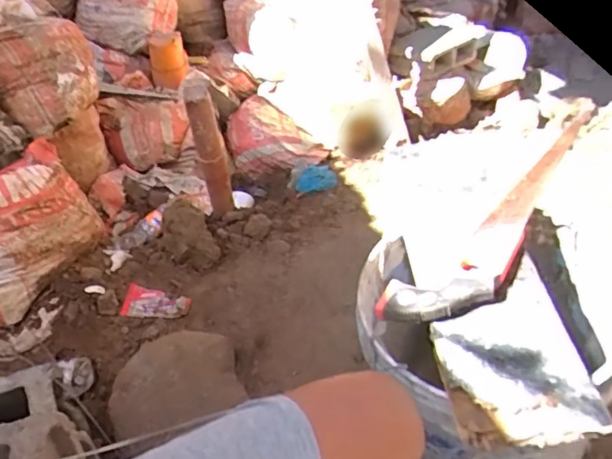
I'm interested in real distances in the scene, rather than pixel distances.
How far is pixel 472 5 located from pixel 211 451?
6.642 feet

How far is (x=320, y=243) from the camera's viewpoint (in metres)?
1.197

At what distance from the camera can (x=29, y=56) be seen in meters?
1.312

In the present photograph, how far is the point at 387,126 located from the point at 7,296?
49.25 inches

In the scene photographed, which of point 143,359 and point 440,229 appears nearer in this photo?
point 143,359

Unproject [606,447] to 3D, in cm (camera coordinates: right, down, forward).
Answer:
(42.5, 30.8, 75.1)

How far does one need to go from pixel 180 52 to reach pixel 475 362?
66.02 inches

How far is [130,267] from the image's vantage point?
1.166 metres

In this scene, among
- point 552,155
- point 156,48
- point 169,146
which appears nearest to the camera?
point 552,155

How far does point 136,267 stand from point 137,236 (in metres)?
0.173

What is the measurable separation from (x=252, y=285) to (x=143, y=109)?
78.8 cm

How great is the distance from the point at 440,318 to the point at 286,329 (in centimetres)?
53.8

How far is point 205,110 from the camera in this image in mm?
1202

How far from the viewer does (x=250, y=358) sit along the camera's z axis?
0.990 meters

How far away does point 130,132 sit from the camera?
1.557m

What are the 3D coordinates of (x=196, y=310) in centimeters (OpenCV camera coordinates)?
(-23.2, 17.1, 112.0)

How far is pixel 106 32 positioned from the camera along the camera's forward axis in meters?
1.908

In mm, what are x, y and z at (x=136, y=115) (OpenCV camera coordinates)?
(-510, -344, 1603)

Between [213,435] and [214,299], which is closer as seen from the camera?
[213,435]

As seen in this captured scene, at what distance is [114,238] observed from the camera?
4.364 feet

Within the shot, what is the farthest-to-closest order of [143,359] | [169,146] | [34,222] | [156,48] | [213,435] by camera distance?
[156,48], [169,146], [34,222], [143,359], [213,435]

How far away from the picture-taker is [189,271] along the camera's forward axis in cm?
117.3

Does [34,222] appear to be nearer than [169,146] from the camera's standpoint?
Yes
